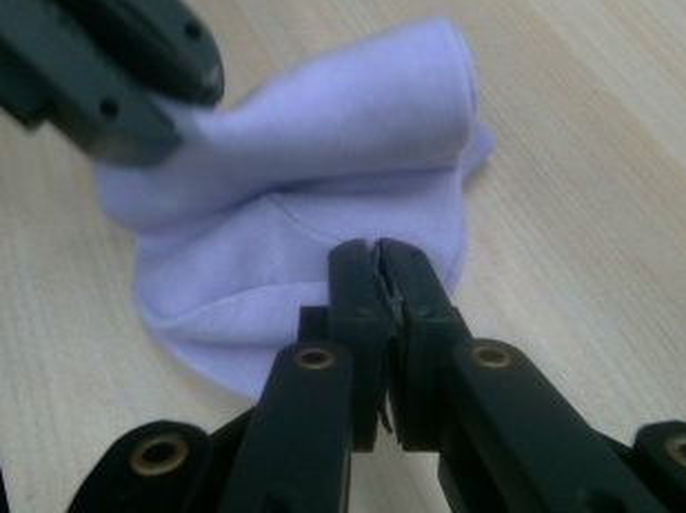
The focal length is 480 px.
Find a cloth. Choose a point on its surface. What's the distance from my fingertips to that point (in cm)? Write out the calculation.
Where the fingertips would meet: pixel (365, 274), depth ≈ 11.2 cm
Cloth: pixel (314, 132), depth ≈ 9.4 cm
Ahead = object depth − fingertip depth = 9.4 − 11.2 = -1.8 cm
Right of the fingertips ≈ -1.1 cm
Down from the fingertips ≈ -2.9 cm
Distance = √(ahead² + right² + down²) = √((-1.8)² + (-1.1)² + (-2.9)²) = 3.6 cm
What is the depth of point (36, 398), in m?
0.12
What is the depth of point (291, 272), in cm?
9.6
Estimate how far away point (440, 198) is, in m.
0.10
